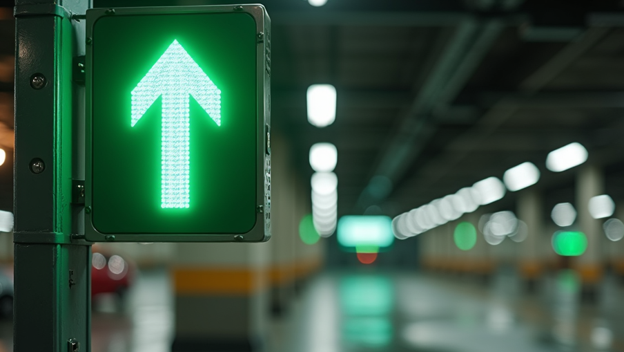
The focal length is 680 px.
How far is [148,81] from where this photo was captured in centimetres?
245

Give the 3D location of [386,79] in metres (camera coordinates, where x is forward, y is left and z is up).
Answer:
(14.24, -1.57, 2.02)

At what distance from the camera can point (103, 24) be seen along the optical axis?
2500mm

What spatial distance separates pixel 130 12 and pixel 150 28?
93 millimetres

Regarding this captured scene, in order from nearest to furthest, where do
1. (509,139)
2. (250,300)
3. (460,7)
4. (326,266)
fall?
(460,7), (250,300), (509,139), (326,266)

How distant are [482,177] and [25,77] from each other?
30.7 m

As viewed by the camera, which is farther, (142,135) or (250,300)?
(250,300)

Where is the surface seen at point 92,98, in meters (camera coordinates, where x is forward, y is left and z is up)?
(2.46, 0.80, 0.28)

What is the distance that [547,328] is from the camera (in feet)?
48.5

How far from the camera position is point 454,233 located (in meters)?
48.7

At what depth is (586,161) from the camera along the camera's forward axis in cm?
2315

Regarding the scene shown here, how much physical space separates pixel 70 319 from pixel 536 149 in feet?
71.2

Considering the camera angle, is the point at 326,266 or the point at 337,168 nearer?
the point at 337,168

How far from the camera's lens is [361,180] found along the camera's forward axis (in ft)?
113

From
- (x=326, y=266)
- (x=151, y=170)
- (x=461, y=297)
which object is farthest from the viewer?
(x=326, y=266)

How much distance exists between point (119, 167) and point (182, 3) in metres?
7.56

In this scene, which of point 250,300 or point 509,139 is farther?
point 509,139

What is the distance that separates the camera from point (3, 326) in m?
14.3

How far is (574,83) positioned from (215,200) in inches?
525

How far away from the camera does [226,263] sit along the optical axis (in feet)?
35.4

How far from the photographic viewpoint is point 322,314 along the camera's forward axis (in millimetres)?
17811

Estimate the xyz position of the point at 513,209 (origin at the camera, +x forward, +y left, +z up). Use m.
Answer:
(46.42, -13.77, -2.31)

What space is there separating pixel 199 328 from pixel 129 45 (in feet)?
28.2
